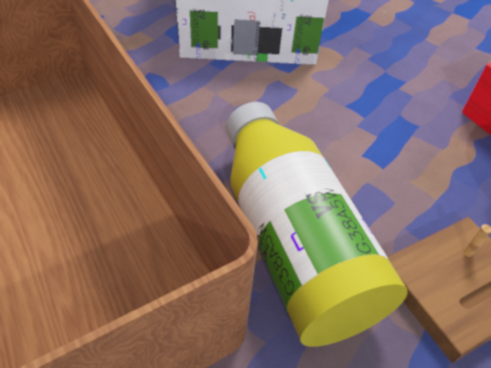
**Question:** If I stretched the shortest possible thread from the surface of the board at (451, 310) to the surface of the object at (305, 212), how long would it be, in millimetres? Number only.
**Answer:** 13

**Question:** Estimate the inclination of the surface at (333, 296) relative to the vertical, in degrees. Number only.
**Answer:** 59

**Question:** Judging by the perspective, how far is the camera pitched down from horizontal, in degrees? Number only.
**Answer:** 50

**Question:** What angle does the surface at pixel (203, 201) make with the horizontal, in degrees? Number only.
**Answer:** 90

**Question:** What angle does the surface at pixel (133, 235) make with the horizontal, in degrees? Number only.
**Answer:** 0

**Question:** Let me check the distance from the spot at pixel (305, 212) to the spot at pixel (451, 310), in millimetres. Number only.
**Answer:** 89

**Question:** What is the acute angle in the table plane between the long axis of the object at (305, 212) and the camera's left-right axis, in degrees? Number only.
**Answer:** 70

